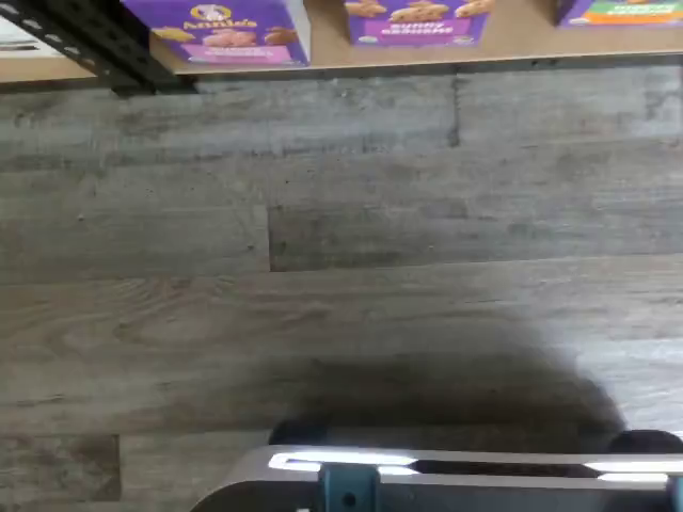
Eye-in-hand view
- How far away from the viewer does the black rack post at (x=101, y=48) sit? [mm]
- 656 mm.
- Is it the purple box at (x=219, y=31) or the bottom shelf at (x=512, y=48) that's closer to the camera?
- The purple box.
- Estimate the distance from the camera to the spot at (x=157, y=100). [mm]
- 816 mm.
